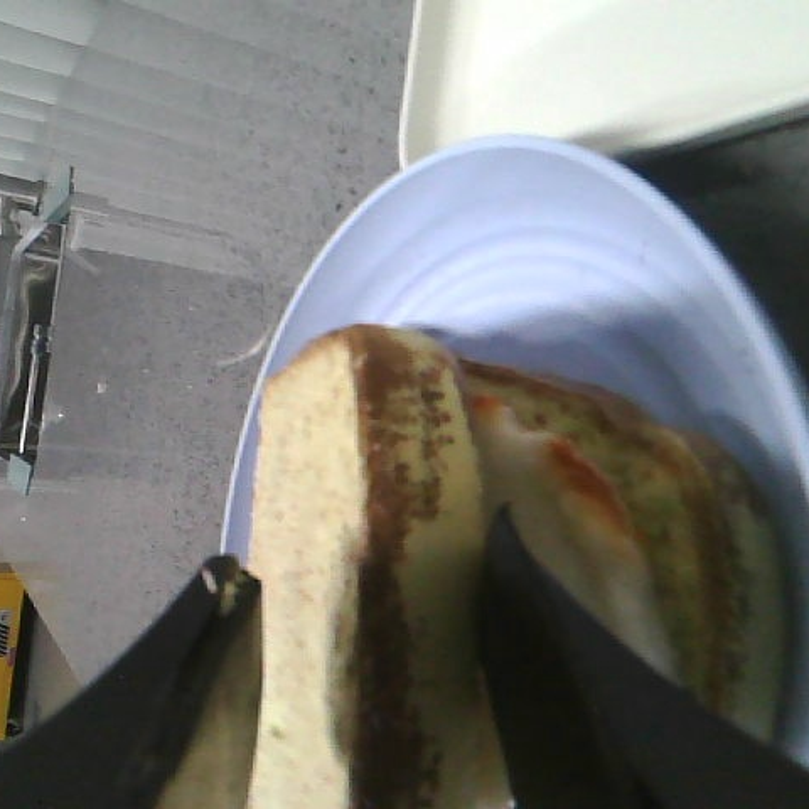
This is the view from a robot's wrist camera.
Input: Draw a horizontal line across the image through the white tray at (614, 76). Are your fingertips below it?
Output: yes
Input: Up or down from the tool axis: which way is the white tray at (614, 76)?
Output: up
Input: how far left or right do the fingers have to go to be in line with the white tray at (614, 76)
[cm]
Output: right: 5 cm
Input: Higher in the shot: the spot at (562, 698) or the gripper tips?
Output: the gripper tips
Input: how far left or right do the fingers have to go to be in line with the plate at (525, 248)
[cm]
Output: right: 4 cm
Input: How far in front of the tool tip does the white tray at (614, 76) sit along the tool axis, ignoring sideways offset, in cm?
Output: 8 cm
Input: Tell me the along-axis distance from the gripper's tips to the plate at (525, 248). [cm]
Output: 8 cm
